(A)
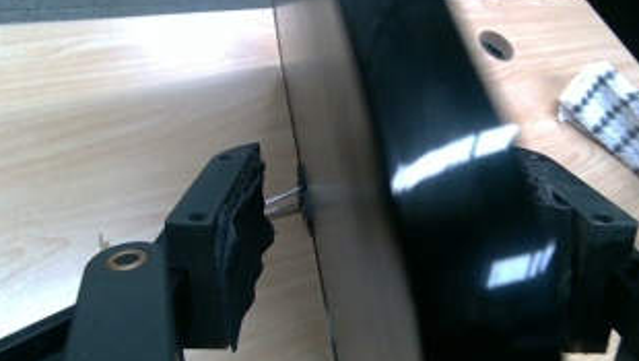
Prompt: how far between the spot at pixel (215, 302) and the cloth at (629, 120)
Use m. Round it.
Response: 0.56

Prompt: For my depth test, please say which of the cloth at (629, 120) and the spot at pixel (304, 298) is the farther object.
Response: cloth at (629, 120)

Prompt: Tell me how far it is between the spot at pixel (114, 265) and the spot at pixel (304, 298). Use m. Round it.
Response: 0.26

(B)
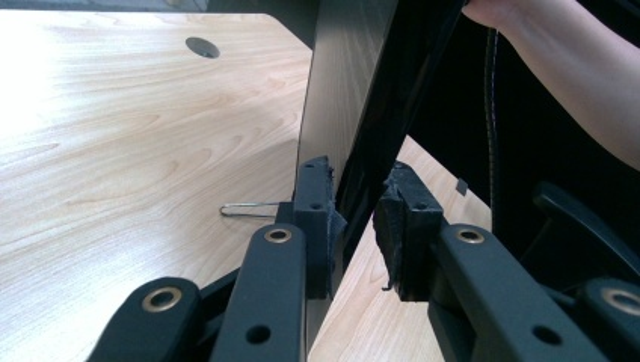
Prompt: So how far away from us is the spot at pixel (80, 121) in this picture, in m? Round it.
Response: 0.30

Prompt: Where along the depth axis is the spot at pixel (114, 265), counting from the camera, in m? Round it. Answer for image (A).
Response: 0.07

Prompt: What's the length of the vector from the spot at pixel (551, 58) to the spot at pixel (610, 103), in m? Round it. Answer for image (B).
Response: 0.08

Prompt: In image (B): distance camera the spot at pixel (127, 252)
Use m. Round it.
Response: 0.25

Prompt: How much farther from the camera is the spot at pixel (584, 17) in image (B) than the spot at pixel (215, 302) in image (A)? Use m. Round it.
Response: 0.25

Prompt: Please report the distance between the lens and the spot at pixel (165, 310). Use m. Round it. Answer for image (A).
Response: 0.06

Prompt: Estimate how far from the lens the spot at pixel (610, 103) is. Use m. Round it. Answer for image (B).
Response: 0.34

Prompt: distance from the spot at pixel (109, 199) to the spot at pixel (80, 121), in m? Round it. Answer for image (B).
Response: 0.09

